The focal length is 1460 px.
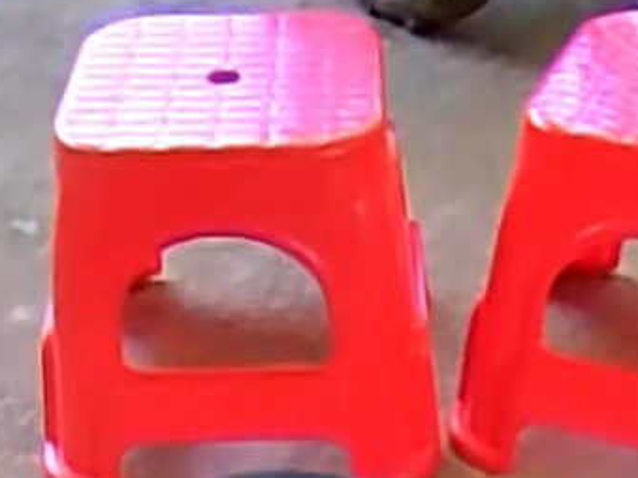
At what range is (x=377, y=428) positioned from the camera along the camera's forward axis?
122.2 cm

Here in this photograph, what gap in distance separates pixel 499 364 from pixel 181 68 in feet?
1.164

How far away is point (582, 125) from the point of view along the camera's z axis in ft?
3.776

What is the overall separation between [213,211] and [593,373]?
323 millimetres

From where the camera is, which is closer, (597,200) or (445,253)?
(597,200)

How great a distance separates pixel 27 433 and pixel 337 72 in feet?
1.349

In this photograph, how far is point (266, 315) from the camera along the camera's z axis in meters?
1.457

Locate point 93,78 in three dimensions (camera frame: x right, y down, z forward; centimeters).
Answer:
(-17.8, -12.7, 116.5)

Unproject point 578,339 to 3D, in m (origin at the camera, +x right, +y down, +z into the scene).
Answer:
(0.256, 0.099, 1.432)

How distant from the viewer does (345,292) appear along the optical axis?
117.3cm

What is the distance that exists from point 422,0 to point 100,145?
0.926 meters

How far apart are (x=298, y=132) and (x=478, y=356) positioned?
257 millimetres

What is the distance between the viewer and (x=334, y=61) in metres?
1.249

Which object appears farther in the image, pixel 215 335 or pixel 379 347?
pixel 215 335

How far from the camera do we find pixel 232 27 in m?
1.211

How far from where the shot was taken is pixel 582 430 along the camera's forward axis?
46.85 inches

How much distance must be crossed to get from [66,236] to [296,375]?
21.1 cm

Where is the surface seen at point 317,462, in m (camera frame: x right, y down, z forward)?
(-0.002, 0.184, 1.206)

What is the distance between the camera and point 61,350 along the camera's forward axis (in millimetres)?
1212

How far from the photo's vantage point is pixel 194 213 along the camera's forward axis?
114.8 cm

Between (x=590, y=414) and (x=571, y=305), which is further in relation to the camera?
(x=571, y=305)
